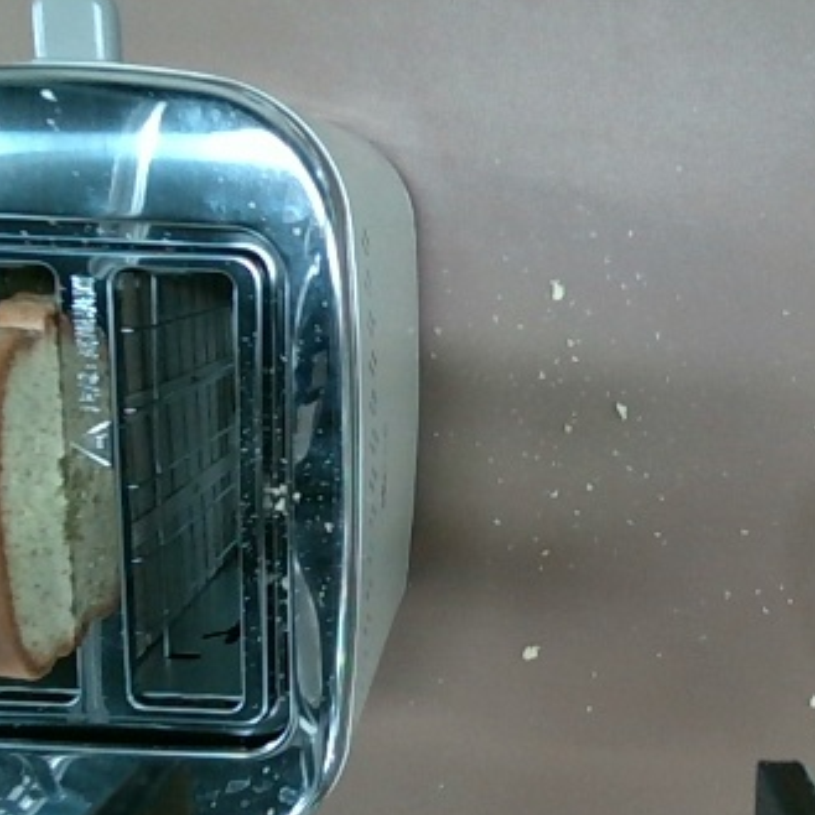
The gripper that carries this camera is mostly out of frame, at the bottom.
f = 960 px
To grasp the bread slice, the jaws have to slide left.
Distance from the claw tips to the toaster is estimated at 18 centimeters.
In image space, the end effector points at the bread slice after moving up.
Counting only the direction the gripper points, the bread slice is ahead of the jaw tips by 9 centimeters.
